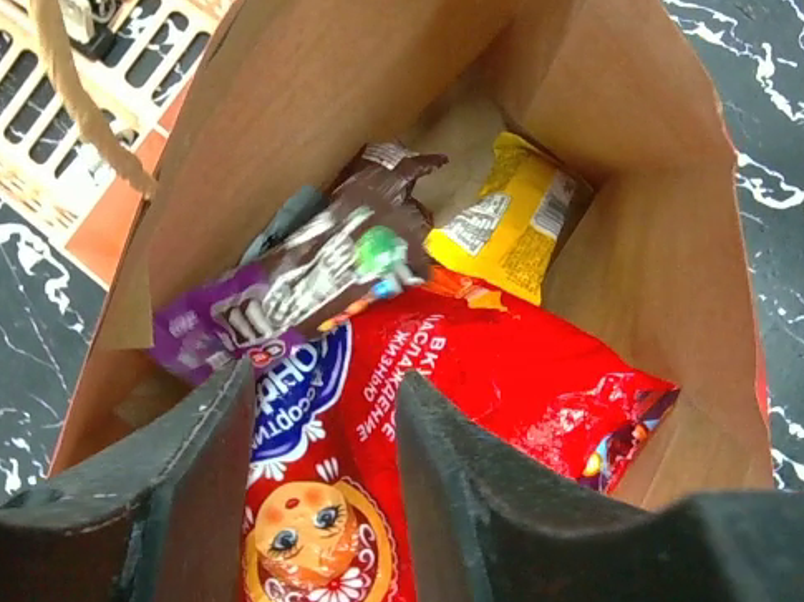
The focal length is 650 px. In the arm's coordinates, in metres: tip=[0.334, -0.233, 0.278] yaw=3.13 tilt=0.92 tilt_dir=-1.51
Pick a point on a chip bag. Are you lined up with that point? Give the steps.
Chip bag: pixel (329, 582)
Spot straight below the gripper: (353, 353)
Error right in the image ≈ -0.008 m
Error up in the image ≈ -0.092 m
Image right, in the arm's axes = (cos(yaw), sin(yaw)) = (cos(3.13), sin(3.13)) = (-1.000, 0.012)
Image up, in the arm's axes = (-sin(yaw), cos(yaw)) = (-0.012, -1.000)
Move = error right · image right + error up · image up = -0.008 · (-1.000, 0.012) + (-0.092) · (-0.012, -1.000) = (0.009, 0.092) m
Goal = tip + move = (0.334, -0.233) + (0.009, 0.092) = (0.343, -0.141) m
Distance to move = √(0.009² + 0.092²) = 0.092 m
Lined up (within 0.02 m)? 0.092 ≥ 0.02, so no
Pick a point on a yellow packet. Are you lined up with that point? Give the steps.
Yellow packet: pixel (501, 241)
Spot straight below the gripper: (353, 353)
Error right in the image ≈ 0.071 m
Error up in the image ≈ 0.055 m
Image right, in the arm's axes = (cos(yaw), sin(yaw)) = (cos(3.13), sin(3.13)) = (-1.000, 0.012)
Image up, in the arm's axes = (-sin(yaw), cos(yaw)) = (-0.012, -1.000)
Move = error right · image right + error up · image up = 0.071 · (-1.000, 0.012) + 0.055 · (-0.012, -1.000) = (-0.072, -0.054) m
Goal = tip + move = (0.334, -0.233) + (-0.072, -0.054) = (0.262, -0.287) m
Distance to move = √((-0.072)² + (-0.054)²) = 0.090 m
Lined up (within 0.02 m)? 0.090 ≥ 0.02, so no
